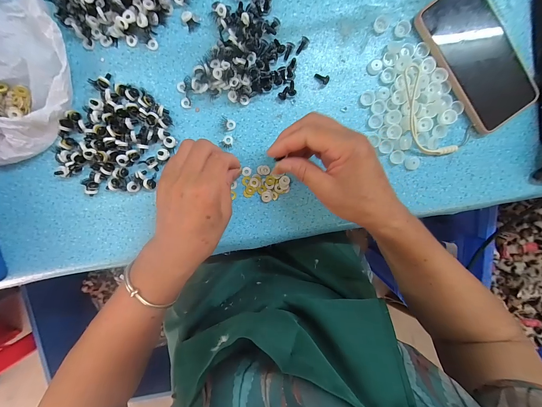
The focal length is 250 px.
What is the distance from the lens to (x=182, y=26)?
0.920 ft

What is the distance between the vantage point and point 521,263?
61.6 centimetres

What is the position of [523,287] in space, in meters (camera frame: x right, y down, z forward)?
(0.602, 0.201, 0.591)

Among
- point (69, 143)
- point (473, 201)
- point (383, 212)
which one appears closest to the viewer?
point (383, 212)

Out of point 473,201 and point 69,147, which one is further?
point 473,201

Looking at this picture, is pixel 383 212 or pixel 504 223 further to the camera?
pixel 504 223

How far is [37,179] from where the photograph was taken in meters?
0.293

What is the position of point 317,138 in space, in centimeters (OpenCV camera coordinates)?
(4.1, -5.7, 21.8)

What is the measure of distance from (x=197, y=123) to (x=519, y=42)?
15.34 inches

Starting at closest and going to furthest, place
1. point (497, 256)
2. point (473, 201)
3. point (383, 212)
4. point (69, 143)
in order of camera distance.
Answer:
point (383, 212)
point (69, 143)
point (473, 201)
point (497, 256)

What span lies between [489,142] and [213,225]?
1.150ft

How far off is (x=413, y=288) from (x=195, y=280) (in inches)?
11.86

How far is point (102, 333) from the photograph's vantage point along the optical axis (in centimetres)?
24.3

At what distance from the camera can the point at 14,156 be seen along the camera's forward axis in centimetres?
27.0

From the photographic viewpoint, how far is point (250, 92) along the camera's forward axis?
289 millimetres

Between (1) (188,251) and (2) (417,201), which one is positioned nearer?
(1) (188,251)

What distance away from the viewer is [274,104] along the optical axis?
0.973 ft

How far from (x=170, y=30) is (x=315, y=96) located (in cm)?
18.2

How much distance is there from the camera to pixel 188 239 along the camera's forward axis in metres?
0.231

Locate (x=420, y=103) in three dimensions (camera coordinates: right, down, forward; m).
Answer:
(0.176, -0.117, 0.292)

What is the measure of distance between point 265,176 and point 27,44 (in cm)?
28.2

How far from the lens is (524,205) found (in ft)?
1.979

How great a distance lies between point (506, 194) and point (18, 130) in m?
0.572
